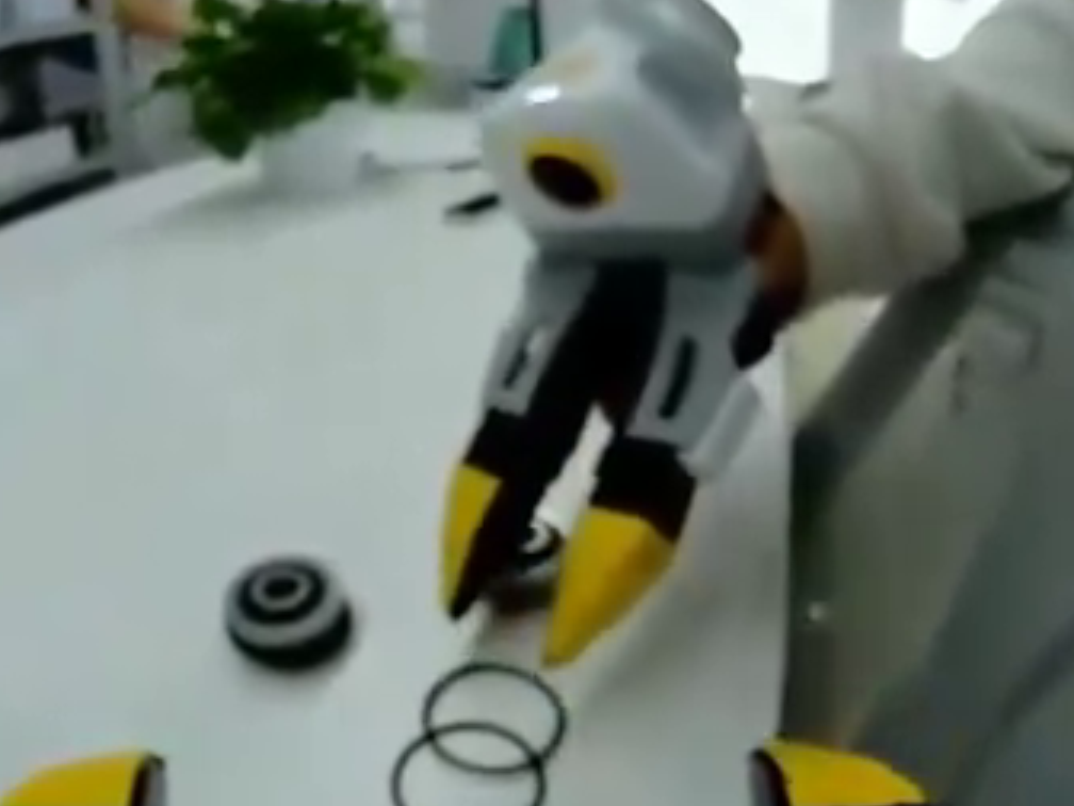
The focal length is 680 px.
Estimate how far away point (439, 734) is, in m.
0.196
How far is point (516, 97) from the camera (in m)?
0.174
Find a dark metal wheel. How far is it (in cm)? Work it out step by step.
Pixel: (289, 612)
Edge pixels: (225, 612), (353, 612)
Apparent size = 353 - 225 = 128 px
Actual size: about 4.4 cm
Distance = focal length * actual size / apparent size = 680 * 4.4 / 128 = 23.4 cm
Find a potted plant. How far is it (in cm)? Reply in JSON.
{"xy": [279, 59], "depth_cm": 73.3}
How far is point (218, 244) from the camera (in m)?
0.684
